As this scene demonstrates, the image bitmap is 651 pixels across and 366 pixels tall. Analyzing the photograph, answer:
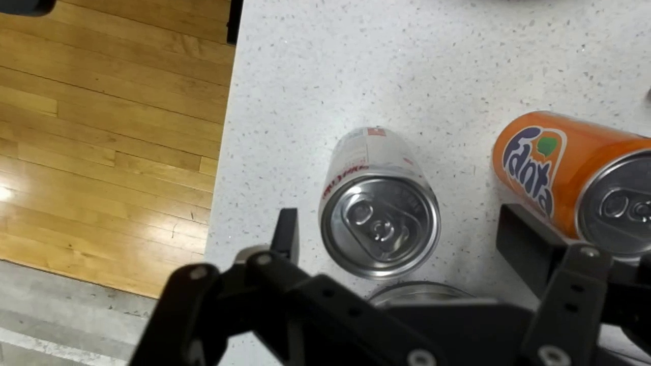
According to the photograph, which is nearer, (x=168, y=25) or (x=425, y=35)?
(x=425, y=35)

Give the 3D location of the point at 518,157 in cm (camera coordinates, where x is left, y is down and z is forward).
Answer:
(-10.9, -1.2, 21.3)

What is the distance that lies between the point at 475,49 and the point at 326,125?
0.355 ft

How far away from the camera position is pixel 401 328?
0.253 ft

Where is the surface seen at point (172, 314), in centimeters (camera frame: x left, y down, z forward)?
(3.8, 3.3, 8.9)

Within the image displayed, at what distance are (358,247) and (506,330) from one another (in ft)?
0.300

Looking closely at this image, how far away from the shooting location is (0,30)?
3.654 ft

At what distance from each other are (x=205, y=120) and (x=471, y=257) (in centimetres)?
102.7

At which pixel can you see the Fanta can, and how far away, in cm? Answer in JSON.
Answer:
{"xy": [574, 173], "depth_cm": 16.3}

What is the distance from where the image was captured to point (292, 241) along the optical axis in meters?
0.132

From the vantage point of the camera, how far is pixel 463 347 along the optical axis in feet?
0.263

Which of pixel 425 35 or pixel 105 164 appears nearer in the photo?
pixel 425 35

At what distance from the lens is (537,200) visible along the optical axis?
0.192 metres

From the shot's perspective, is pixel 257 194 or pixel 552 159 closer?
pixel 552 159

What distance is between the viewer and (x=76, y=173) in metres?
1.239

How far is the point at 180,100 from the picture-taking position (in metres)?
1.138

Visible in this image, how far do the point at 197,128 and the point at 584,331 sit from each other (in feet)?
3.930

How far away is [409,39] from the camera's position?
9.40 inches
